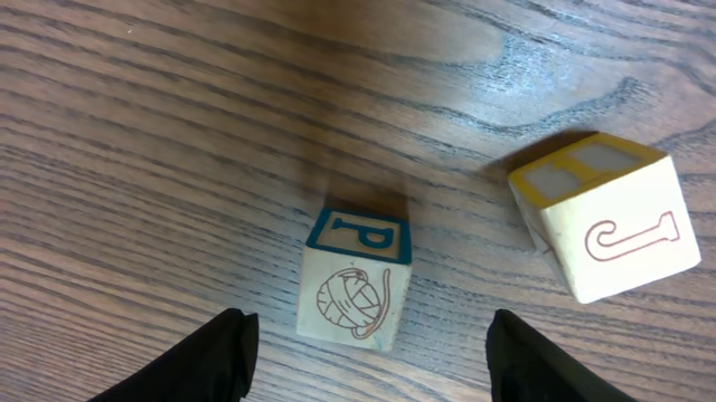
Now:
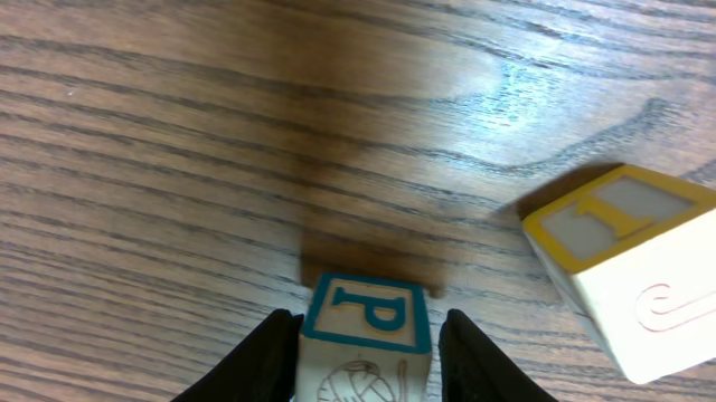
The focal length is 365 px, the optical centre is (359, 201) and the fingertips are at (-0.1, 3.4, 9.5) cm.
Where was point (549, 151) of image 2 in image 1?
[537, 116]
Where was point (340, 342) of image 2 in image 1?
[337, 252]
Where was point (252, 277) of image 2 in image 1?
[272, 208]
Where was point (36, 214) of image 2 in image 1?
[89, 138]
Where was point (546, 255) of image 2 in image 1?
[523, 198]
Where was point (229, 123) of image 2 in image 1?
[266, 69]
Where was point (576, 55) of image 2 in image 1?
[567, 34]
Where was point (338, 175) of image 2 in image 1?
[355, 123]
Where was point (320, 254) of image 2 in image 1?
[332, 191]
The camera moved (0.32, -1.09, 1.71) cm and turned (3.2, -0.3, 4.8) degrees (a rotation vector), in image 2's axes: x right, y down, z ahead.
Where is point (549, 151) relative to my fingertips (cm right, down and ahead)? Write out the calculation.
Same point in image 1: (537, 116)
Lens distortion: small
Corrected for the turn = (537, 116) rotated by (-3.2, 0.3, -4.8) degrees = (530, 123)
Shift in y = 123 - 151 = -28 px
Pixels from centre = 123 - 201 = -78 px
Depth = (focal length × move down - pixels from centre × move ahead) / shift = (365 × (-1.09) - (-78) × 1.71) / (-28) = (-397.85 - (-133.38)) / (-28) = -264.47 / (-28) = 9.4 cm
Right of the camera = (x - centre x) × depth / focal length = (549 - 359) × 9.4 / 365 = 4.9 cm
Down from the camera = (y - centre y) × depth / focal length = (151 - 201) × 9.4 / 365 = -1.3 cm
Offset = (right, down, depth) - fingertips = (4.9, -1.3, 9.4) - (-0.1, 3.4, 9.5) = (5.0, -4.7, -0.1) cm
If I closed now, would that point be between the fingertips? no
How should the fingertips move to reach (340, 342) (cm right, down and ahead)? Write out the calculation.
Same point in image 1: (337, 252)
Lens distortion: small
Corrected for the turn = (337, 252) rotated by (-3.2, 0.3, -4.8) degrees = (344, 275)
Shift in y = 275 - 342 = -67 px
Pixels from centre = 275 - 201 = 74 px
Depth = (focal length × move down - pixels from centre × move ahead) / shift = (365 × (-1.09) - 74 × 1.71) / (-67) = (-397.85 - 126.54) / (-67) = -524.39 / (-67) = 7.8 cm
Right of the camera = (x - centre x) × depth / focal length = (340 - 359) × 7.8 / 365 = -0.4 cm
Down from the camera = (y - centre y) × depth / focal length = (342 - 201) × 7.8 / 365 = 3.0 cm
Offset = (right, down, depth) - fingertips = (-0.4, 3.0, 7.8) - (-0.1, 3.4, 9.5) = (-0.3, -0.4, -1.7) cm
If I closed now, would that point be between the fingertips? maybe
